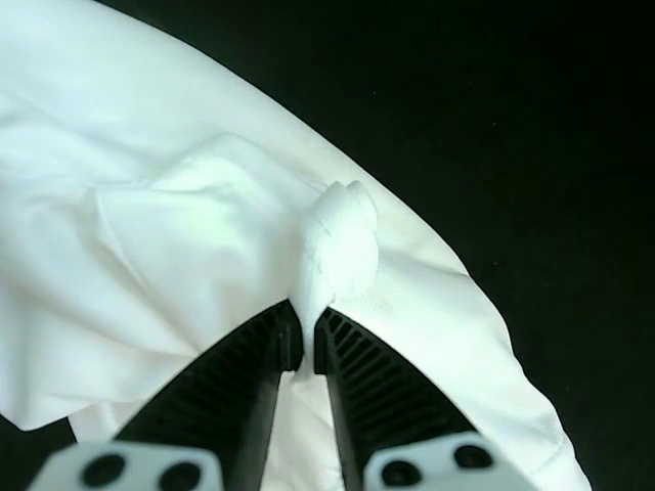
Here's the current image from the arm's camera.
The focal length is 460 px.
what's the real distance the surface at (447, 450) to the surface at (508, 64)
[cm] No need to be exact.

13

How far into the scene is the surface at (84, 103), counting from the camera, in cm? No need to be exact.

15

Does the gap between the lens and the surface at (281, 316) exceed 8 cm? Write 1 for yes and 0 for no.

1

Straight-line distance, the surface at (84, 103) to the surface at (429, 165), in cm? No need to be exact.

12

Is the surface at (429, 165) nearer to the camera than the surface at (311, 343), or the other way round?

surface at (311, 343)

Of the surface at (447, 450) and the surface at (508, 64), which lies nearer to the camera?

surface at (447, 450)

please estimate depth for the surface at (390, 63)
[cm] No need to be exact.

16

Please estimate how far the surface at (390, 63) lies from the surface at (281, 316). [cm] No need to be exact.

9

